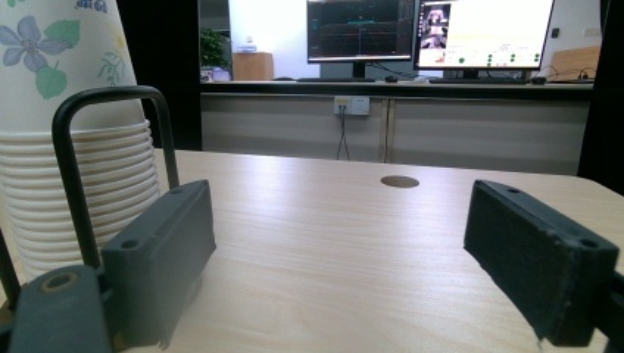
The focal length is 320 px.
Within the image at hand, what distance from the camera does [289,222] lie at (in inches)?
11.99

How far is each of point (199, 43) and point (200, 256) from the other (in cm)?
142.0

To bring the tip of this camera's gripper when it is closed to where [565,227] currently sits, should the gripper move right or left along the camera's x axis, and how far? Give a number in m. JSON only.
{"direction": "right", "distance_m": 0.044}

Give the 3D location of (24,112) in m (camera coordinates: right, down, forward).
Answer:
(-0.123, -0.027, 0.136)

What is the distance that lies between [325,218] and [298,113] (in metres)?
1.355

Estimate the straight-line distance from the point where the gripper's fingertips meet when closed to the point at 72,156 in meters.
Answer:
0.113

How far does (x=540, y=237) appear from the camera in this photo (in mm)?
68

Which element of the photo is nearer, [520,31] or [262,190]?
[262,190]

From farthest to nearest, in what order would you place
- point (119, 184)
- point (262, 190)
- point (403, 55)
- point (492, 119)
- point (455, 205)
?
point (403, 55) → point (492, 119) → point (262, 190) → point (455, 205) → point (119, 184)

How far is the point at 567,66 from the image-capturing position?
1.668m

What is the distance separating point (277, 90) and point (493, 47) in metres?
1.072

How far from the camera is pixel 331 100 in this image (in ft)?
5.139

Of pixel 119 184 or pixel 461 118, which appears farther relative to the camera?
pixel 461 118

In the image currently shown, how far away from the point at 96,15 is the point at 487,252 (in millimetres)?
187

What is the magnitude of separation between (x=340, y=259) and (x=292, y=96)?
55.89 inches

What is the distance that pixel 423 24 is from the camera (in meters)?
1.640

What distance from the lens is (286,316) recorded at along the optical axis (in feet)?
0.608

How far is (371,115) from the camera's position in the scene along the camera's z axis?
1556mm

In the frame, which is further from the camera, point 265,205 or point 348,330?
point 265,205

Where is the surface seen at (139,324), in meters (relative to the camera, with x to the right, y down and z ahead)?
(-0.034, 0.029, 0.063)

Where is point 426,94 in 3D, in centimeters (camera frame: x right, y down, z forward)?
(51.4, -36.4, 143.3)

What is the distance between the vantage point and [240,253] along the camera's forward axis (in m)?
0.252

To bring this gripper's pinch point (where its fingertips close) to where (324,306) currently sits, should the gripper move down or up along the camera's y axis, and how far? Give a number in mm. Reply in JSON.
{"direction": "down", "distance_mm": 73}

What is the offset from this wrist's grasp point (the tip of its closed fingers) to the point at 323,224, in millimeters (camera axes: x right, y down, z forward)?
(2, 39, 188)

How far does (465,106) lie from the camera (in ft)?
4.794

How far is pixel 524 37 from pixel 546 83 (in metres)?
0.250

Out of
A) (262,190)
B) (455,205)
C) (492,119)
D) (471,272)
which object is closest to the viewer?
(471,272)
